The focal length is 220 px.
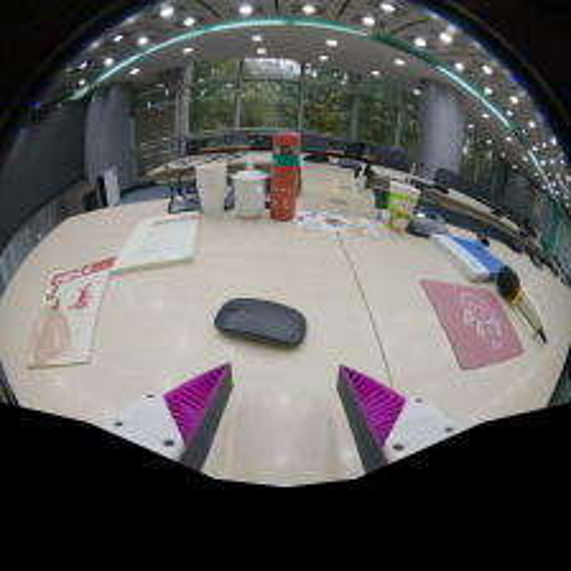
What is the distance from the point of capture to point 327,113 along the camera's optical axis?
12.897 feet

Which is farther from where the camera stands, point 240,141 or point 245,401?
point 240,141

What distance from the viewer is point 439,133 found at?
2463mm

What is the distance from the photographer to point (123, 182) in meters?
3.523

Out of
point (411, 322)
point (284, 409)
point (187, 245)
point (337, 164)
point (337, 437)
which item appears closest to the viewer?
point (337, 437)

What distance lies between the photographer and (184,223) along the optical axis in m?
0.492

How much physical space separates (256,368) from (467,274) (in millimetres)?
524

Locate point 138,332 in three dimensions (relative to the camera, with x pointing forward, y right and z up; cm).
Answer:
(24.5, -19.6, -6.4)

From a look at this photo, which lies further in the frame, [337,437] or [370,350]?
[370,350]

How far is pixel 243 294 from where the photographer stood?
32.1 centimetres

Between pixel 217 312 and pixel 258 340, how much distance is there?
0.073m

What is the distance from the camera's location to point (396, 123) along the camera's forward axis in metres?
3.962

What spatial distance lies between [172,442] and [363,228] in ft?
1.923

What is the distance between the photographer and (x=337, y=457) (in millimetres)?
152

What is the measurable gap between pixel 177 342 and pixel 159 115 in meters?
5.551

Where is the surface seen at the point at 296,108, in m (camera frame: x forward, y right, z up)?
(3.797, 0.247, 3.934)

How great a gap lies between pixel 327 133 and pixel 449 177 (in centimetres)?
300.3

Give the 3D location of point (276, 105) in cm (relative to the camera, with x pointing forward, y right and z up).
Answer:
(372.0, -20.6, 395.0)

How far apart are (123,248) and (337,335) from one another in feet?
1.529

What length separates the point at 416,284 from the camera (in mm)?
371

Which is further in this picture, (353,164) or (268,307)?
(353,164)

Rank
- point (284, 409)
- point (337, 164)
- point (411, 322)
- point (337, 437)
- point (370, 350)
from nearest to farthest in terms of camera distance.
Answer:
point (337, 437), point (284, 409), point (370, 350), point (411, 322), point (337, 164)

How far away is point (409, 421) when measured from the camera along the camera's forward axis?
7.6cm
